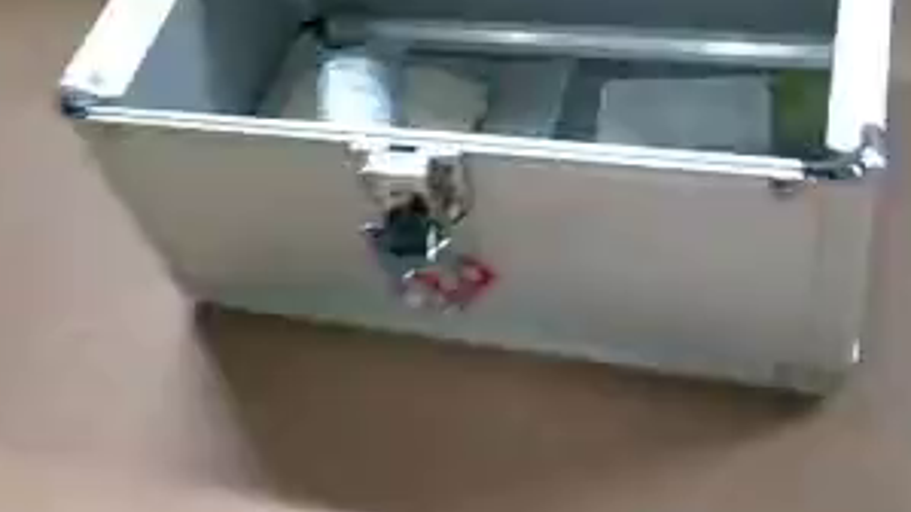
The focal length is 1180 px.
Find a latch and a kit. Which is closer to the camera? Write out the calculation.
Latch: pixel (415, 187), depth ≈ 34.0 cm
Kit: pixel (492, 44), depth ≈ 51.4 cm
Depths: 34.0 < 51.4
Closer to the camera: latch
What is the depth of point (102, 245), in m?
0.506
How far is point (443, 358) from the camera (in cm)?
42.9
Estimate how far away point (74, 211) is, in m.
0.525
